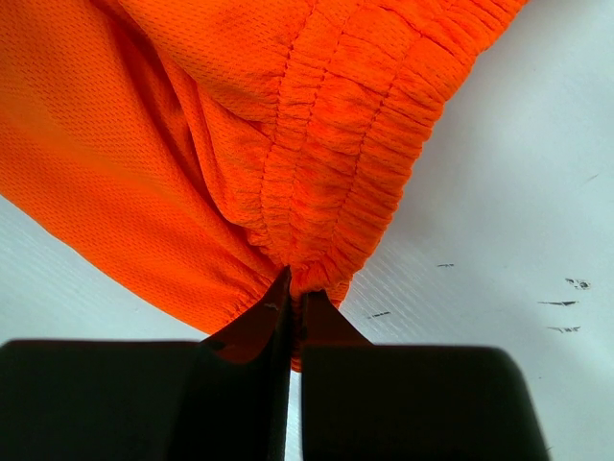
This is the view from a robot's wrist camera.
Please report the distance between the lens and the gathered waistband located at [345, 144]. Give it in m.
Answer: About 0.120 metres
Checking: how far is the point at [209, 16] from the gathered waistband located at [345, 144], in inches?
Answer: About 2.3 inches
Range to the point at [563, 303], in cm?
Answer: About 16.5 centimetres
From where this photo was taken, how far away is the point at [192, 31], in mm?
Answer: About 117 millimetres
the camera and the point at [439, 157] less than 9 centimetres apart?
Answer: No
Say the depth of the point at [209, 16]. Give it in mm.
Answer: About 116 millimetres
